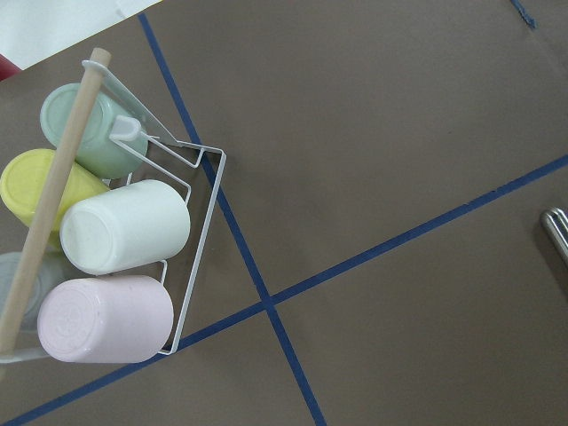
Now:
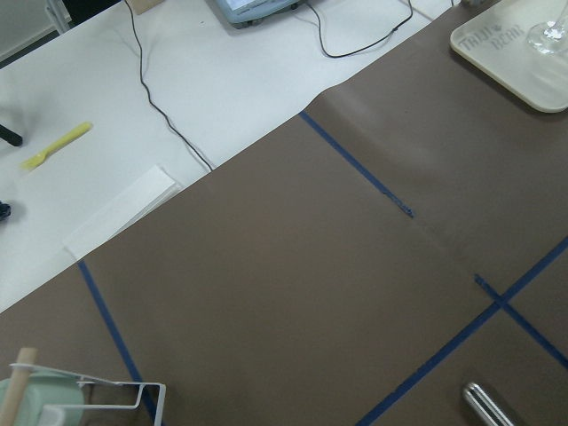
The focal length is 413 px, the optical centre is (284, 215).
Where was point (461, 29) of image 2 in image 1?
out of view
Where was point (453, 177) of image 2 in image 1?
out of view
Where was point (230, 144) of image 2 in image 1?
out of view
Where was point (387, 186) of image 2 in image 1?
out of view
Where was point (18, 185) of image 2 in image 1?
out of view
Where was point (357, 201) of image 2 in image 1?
out of view
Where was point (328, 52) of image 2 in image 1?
out of view
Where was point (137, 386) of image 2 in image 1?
[197, 149]
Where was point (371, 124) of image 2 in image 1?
out of view
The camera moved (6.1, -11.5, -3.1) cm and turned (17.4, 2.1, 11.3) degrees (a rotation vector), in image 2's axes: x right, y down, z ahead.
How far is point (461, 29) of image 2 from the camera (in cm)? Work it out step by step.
Match in image 1: out of view, so can't triangulate
Depth by eye ≈ 69.6 cm
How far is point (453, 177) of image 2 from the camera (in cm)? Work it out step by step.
Match in image 1: out of view, so can't triangulate
Depth by eye ≈ 57.5 cm
